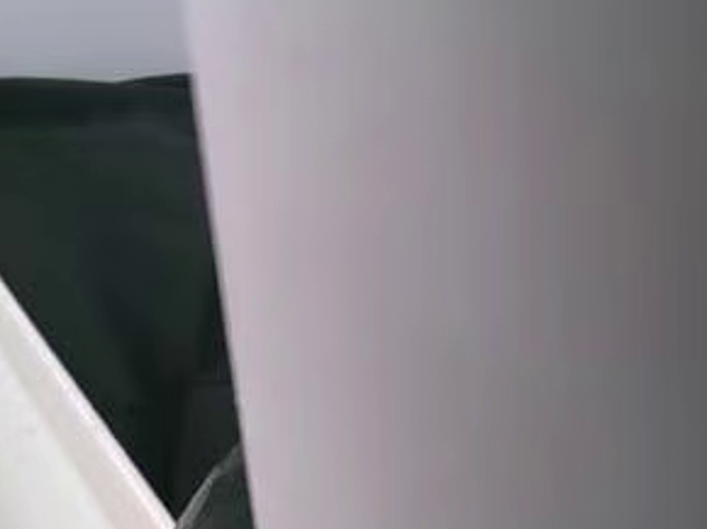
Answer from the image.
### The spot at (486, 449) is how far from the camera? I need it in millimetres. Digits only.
50

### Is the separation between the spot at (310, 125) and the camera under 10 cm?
Yes.

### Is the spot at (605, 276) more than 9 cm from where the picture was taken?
No.

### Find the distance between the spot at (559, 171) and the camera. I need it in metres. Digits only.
0.044

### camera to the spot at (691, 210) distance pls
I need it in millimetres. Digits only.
42

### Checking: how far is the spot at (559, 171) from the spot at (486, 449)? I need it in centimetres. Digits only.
1.5

